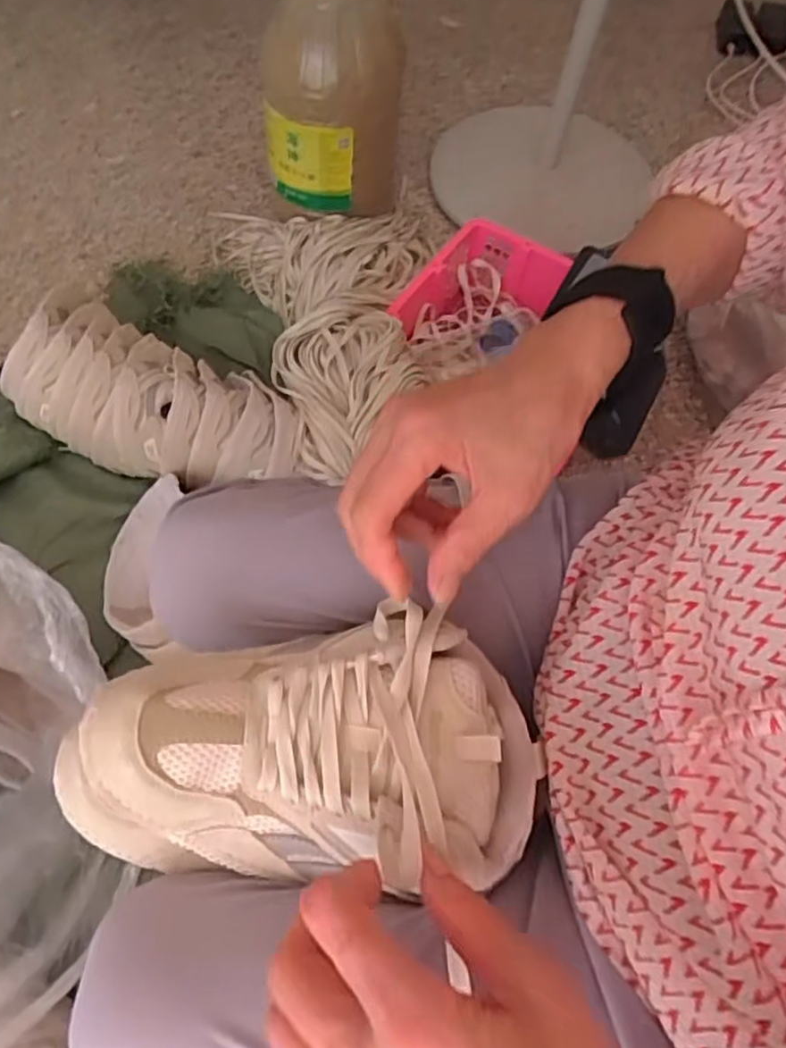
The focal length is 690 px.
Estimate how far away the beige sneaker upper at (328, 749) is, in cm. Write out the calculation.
Edges: (61, 742), (537, 795)
Actual span ≈ 23.6 cm
Span in pixels = sqrt((537 - 61)^2 + (795 - 742)^2) = 479 px
Depth = focal length * actual span / span in pixels = 690 * 23.6 / 479 = 34.0 cm
